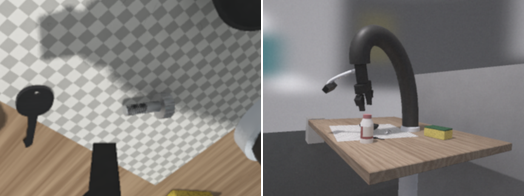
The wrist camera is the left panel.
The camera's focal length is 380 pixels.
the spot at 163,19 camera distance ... 24.0 centimetres
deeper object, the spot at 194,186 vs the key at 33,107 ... The spot at 194,186
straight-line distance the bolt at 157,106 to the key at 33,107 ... 8.9 centimetres
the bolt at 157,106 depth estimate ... 27.6 centimetres
